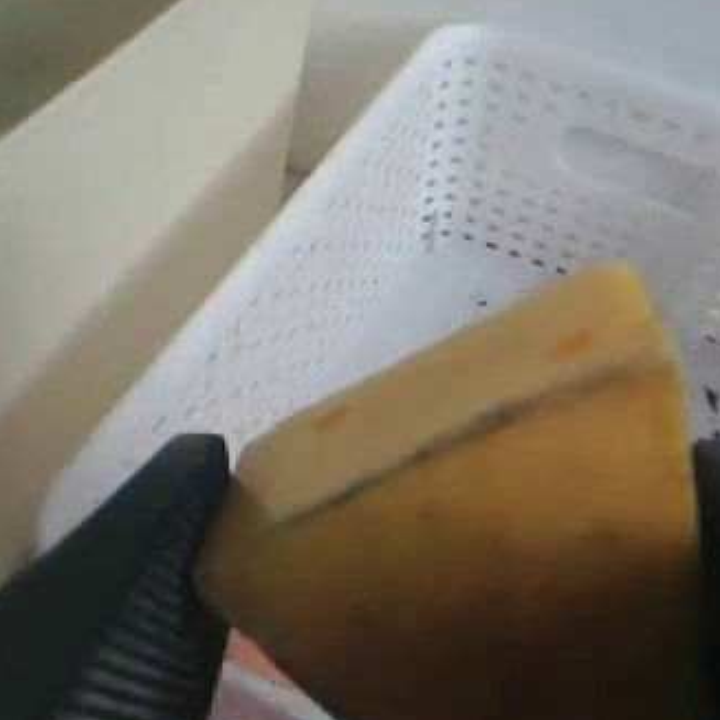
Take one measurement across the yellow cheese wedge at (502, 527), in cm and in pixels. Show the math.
Real span ≈ 4.5 cm
Edges: (211, 534), (693, 524)
Apparent span = √((693 − 211)² + (534 − 524)²) = 482 px
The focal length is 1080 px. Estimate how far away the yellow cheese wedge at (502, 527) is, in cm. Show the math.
Depth = focal length × real span / apparent span = 1080 × 4.5 / 482 = 10.1 cm
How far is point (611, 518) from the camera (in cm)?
9.7
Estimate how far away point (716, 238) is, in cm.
34.3
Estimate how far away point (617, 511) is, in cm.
9.7
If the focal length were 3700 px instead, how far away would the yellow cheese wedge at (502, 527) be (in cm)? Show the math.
Depth = focal length × real span / apparent span = 3700 × 4.5 / 482 = 34.5 cm
